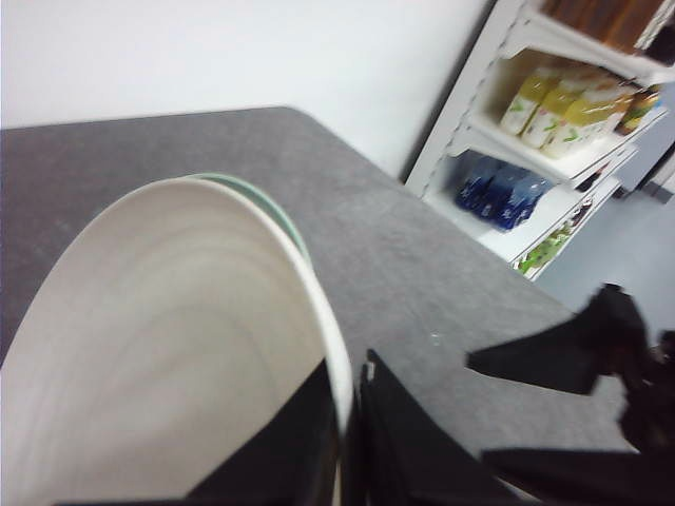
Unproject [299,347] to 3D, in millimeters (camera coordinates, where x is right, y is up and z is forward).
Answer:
(-16, -28, 143)

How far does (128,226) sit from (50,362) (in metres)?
0.064

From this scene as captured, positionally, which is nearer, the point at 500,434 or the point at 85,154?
the point at 500,434

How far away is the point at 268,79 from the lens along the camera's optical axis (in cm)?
86.7

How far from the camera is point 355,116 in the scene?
3.810ft

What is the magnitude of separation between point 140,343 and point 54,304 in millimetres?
41

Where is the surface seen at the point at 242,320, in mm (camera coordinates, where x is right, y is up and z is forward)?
(-37, -23, 164)

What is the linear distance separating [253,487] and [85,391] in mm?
146

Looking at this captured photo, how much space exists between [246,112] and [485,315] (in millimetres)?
553

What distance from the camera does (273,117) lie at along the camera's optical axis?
2.962ft

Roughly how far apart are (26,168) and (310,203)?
0.353 meters

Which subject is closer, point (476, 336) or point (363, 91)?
point (476, 336)

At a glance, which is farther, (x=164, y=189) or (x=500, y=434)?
(x=500, y=434)

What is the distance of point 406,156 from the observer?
1542 mm

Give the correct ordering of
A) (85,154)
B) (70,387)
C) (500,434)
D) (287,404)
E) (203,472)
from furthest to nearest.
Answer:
(85,154) → (500,434) → (70,387) → (203,472) → (287,404)

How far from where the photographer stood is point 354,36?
96.8 centimetres

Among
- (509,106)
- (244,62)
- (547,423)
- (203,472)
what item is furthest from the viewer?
(509,106)

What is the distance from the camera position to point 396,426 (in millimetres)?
87

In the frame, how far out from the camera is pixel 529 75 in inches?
57.45

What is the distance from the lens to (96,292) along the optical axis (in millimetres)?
190

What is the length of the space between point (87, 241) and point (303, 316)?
0.332 feet

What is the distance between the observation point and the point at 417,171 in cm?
165.3

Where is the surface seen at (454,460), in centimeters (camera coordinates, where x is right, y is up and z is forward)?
(1.6, -3.3, 7.7)
